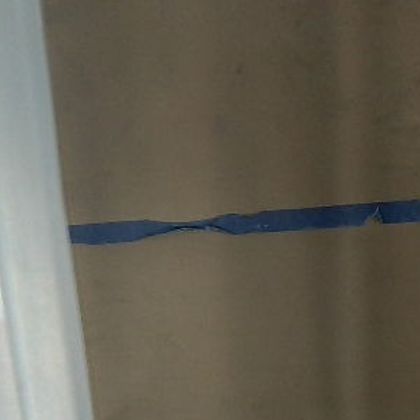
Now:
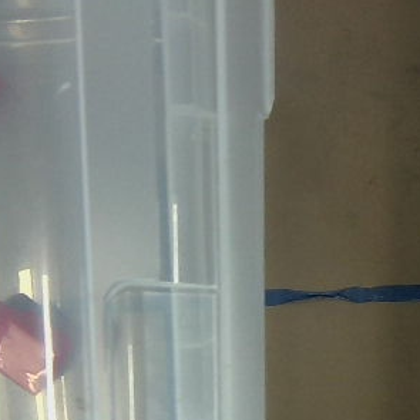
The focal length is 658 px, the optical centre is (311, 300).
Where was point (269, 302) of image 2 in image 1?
[122, 238]
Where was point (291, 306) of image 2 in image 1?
[151, 242]
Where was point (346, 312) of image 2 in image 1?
[222, 247]
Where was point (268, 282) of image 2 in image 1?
[118, 212]
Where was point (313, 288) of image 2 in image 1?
[177, 217]
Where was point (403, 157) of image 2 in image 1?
[280, 33]
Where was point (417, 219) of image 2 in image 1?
[304, 120]
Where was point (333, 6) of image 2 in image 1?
out of view
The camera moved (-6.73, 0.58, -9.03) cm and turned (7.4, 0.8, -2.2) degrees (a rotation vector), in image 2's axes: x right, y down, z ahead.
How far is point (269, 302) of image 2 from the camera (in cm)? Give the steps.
Same point in image 1: (122, 238)
Lens distortion: small
With the camera's turn undone = (122, 238) rotated by (-7.4, -0.8, 2.2) degrees = (114, 316)
Parallax in x = 114 - 269 = -155 px
Pixels from centre = 114 - 311 = -197 px
Depth = (focal length · move right - pixels from centre · move ahead) / parallax = (658 · (-6.73) - (-197) · (-9.03)) / (-155) = (-4428.34 - 1778.91) / (-155) = -6207.25 / (-155) = 40.0 cm
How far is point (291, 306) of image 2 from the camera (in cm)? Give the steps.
Same point in image 1: (151, 242)
Lens distortion: small
With the camera's turn undone = (151, 242) rotated by (-7.4, -0.8, 2.2) degrees = (143, 321)
Parallax in x = 143 - 291 = -148 px
Pixels from centre = 143 - 311 = -168 px
Depth = (focal length · move right - pixels from centre · move ahead) / parallax = (658 · (-6.73) - (-168) · (-9.03)) / (-148) = (-4428.34 - 1517.04) / (-148) = -5945.38 / (-148) = 40.2 cm
